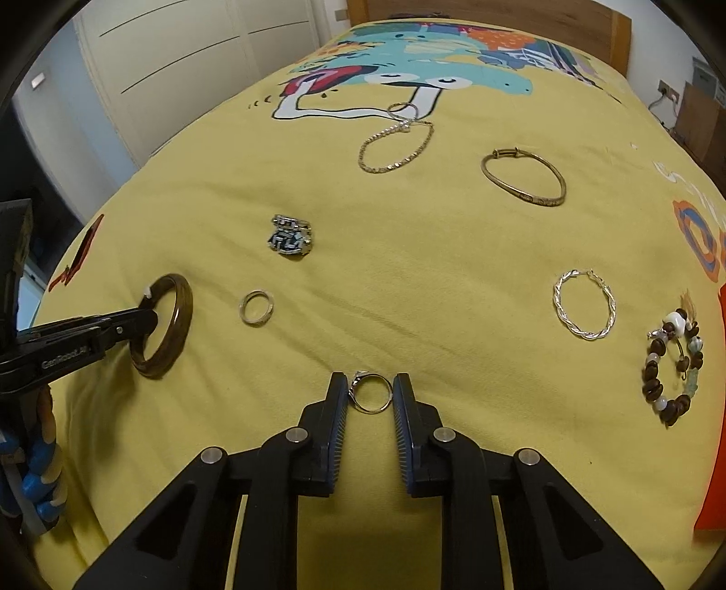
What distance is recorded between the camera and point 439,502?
8.6cm

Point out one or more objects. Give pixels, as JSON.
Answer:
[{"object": "small silver ring", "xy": [371, 392]}, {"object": "twisted silver hoop", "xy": [584, 310]}]

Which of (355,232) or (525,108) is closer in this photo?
(355,232)

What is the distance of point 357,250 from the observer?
151 millimetres

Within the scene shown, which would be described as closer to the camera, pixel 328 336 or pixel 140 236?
pixel 328 336

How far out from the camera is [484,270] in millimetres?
132

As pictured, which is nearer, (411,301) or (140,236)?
(411,301)

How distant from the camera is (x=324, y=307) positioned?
13.7 cm

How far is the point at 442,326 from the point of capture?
122 millimetres

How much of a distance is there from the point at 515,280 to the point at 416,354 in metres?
0.063

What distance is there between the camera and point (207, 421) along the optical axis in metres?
0.118

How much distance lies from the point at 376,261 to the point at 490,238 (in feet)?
0.213

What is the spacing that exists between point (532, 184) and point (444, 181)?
0.217 feet

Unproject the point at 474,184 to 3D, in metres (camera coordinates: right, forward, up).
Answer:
(0.070, 0.165, 0.084)

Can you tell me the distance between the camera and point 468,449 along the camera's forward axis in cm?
6.7

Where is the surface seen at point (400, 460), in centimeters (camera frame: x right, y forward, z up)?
(1.1, 8.9, -5.3)

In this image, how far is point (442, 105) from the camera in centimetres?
24.0
